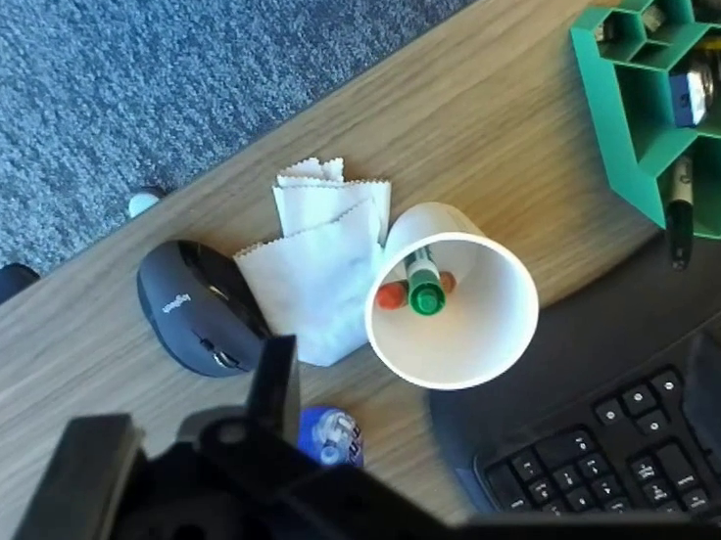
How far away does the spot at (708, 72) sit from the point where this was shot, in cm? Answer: around 37.4 cm
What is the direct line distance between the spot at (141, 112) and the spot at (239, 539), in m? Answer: around 1.158 m
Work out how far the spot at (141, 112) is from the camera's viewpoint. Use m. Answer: around 1.182 m
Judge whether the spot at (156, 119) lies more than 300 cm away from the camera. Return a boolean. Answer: false
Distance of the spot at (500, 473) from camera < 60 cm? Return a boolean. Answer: true
